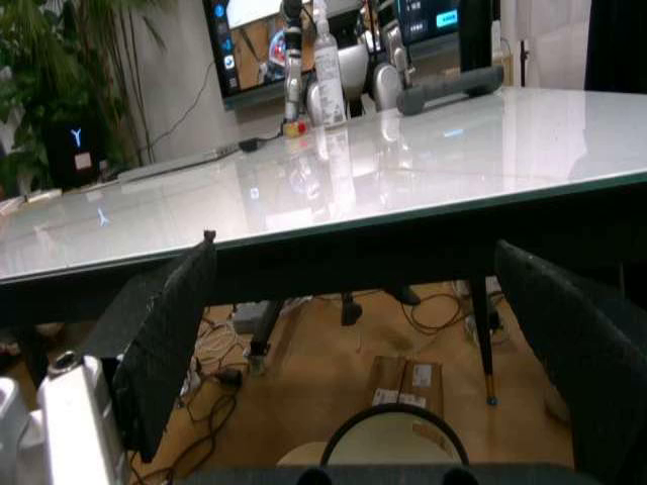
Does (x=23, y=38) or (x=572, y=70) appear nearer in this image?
(x=572, y=70)

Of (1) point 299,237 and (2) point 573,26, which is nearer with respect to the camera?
(1) point 299,237

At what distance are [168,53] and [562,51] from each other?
8.584 ft

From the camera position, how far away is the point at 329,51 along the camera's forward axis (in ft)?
2.35

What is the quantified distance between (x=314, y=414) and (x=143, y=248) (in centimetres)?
107.0

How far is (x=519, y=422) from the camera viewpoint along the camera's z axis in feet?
3.29

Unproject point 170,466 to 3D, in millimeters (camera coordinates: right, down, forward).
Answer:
(-532, 590, 1168)

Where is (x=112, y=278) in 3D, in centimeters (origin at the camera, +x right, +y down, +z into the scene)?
(-16.8, 1.9, 26.6)

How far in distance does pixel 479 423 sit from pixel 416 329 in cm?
47.0

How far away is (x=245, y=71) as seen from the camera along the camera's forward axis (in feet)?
8.06

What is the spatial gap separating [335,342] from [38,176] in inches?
95.85

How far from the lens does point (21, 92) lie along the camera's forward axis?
2.23 metres

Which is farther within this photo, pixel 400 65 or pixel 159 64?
pixel 159 64

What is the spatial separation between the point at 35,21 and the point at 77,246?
8.660ft

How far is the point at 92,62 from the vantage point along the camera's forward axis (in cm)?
246.8

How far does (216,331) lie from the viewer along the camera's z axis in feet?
5.93

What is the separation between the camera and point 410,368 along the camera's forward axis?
100.5 centimetres

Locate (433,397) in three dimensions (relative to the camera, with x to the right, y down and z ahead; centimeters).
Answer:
(31.7, 31.3, 90.3)

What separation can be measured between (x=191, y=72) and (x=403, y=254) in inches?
111.39

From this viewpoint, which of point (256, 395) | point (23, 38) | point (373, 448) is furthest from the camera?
point (23, 38)

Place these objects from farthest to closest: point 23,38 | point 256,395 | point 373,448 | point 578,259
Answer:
point 23,38, point 256,395, point 373,448, point 578,259

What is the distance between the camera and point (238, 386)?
1429 mm

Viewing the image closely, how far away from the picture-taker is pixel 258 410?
4.261 feet
